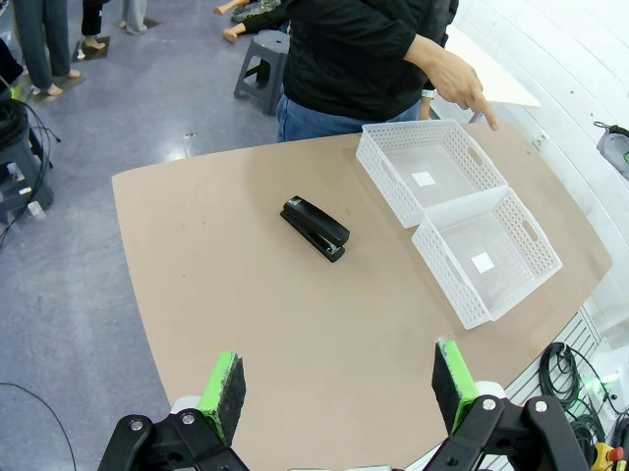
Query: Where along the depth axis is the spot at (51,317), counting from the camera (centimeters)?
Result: about 115.9 centimeters
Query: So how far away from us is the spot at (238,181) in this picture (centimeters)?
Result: about 58.9 centimeters
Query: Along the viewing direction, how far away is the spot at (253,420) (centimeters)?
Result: about 40.8 centimeters
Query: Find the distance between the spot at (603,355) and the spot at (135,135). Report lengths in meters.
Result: about 2.316 meters
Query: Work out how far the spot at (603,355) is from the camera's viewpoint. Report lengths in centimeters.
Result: about 77.5 centimeters
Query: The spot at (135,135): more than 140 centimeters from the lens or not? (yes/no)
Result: yes
